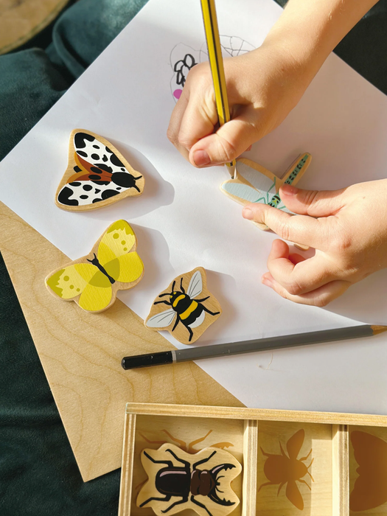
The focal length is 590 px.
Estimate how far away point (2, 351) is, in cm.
34.3
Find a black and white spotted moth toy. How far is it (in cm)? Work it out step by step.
Position in the image: (96, 174)
Endpoints: (66, 169), (144, 182)
Apparent size = √((144 - 66)² + (182 - 169)²) = 79 px
Physical size ≈ 4.4 cm
Depth = focal length × physical size / apparent size = 590 × 4.4 / 79 = 32.9 cm
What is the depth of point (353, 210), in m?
0.32
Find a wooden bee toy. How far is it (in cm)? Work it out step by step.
Position in the image: (185, 307)
Endpoints: (166, 329), (206, 278)
Apparent size = √((206 - 166)² + (329 - 278)²) = 65 px
Physical size ≈ 3.7 cm
Depth = focal length × physical size / apparent size = 590 × 3.7 / 65 = 33.6 cm
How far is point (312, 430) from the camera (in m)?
0.34
